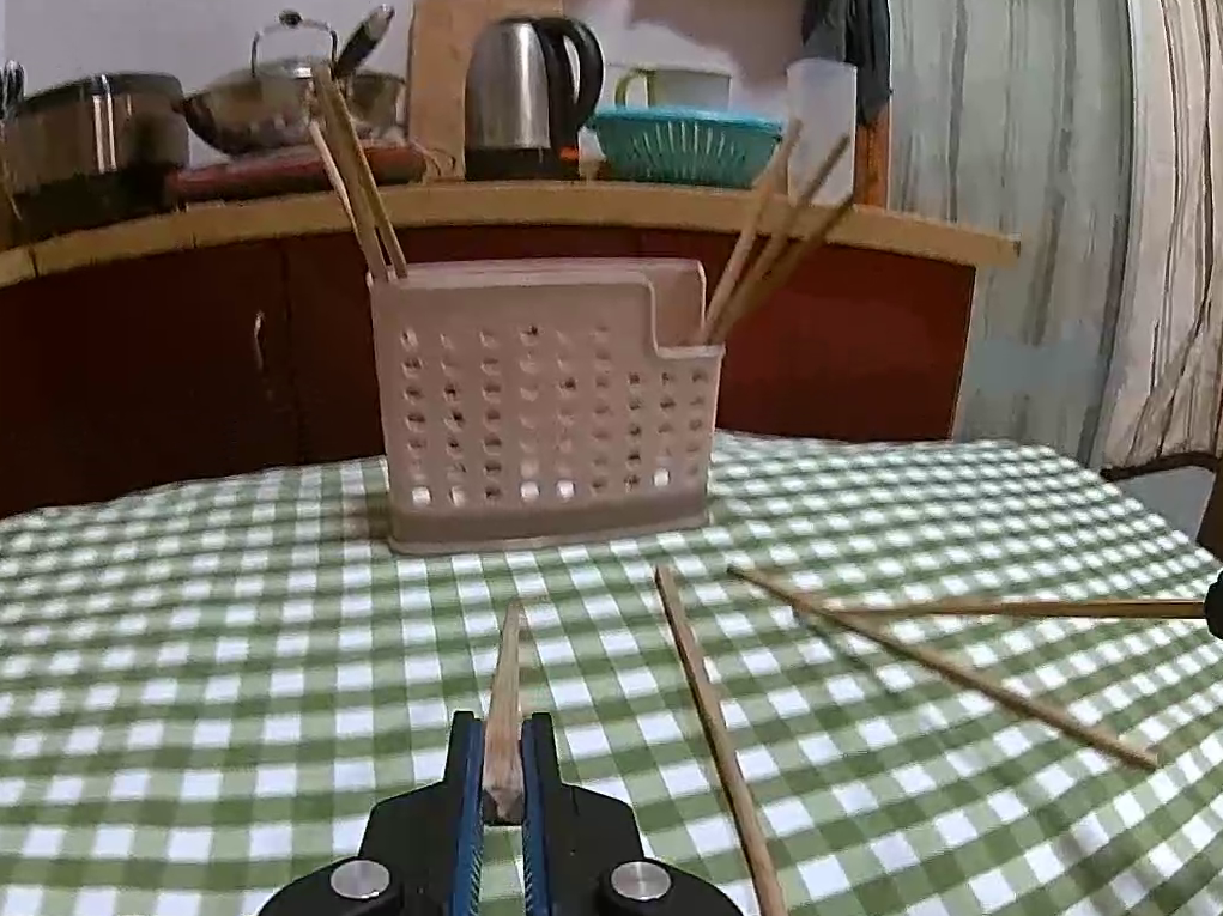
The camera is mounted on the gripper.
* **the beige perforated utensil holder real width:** 17.8 cm.
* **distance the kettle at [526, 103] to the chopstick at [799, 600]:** 72.8 cm.
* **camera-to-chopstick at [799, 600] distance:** 34.1 cm.
